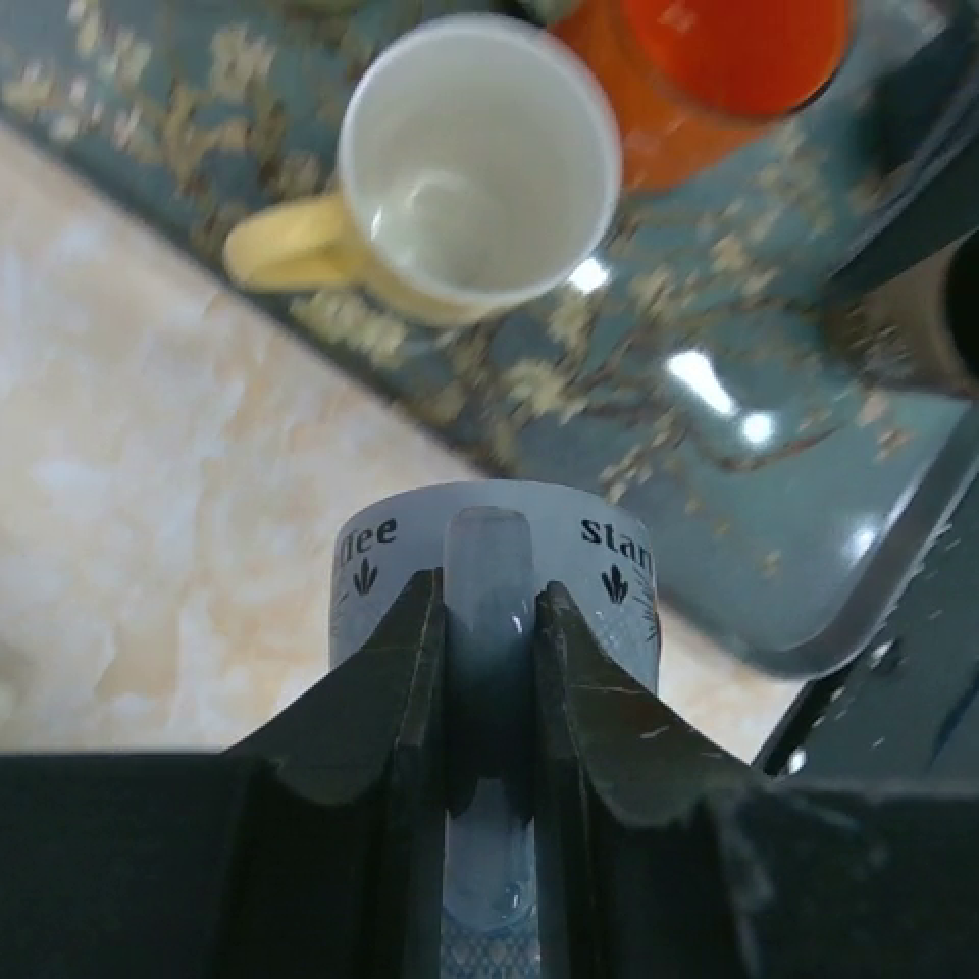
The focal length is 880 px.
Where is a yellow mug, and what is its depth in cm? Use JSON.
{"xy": [457, 223], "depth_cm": 35.1}
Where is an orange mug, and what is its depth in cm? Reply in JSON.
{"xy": [710, 66], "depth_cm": 36.8}
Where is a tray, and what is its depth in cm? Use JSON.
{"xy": [655, 392], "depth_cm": 37.6}
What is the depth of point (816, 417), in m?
0.394
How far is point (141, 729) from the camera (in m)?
0.339
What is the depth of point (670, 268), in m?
0.374
